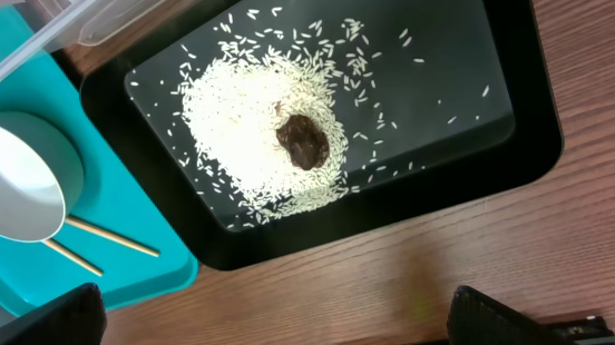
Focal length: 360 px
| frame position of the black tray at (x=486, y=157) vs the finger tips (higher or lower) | Higher. |
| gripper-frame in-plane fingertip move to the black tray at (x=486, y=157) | Right 5.8 inches and down 0.9 inches. |
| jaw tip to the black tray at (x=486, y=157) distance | 8.7 inches. |
